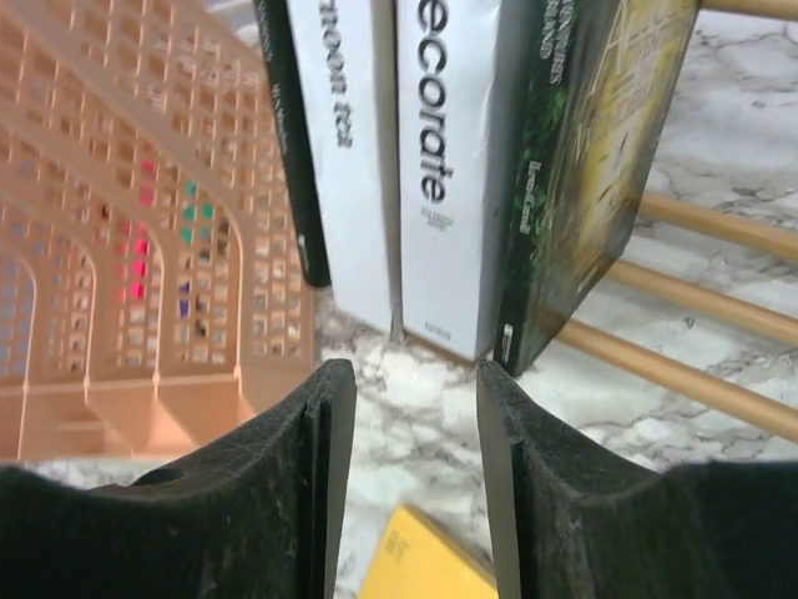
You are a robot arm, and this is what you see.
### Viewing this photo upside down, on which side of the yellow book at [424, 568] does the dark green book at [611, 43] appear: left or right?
left

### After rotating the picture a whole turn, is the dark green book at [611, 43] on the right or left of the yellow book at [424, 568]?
right

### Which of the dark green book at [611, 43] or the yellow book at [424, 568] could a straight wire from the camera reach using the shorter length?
the dark green book

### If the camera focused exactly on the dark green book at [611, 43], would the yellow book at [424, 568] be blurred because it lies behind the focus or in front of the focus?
behind the focus

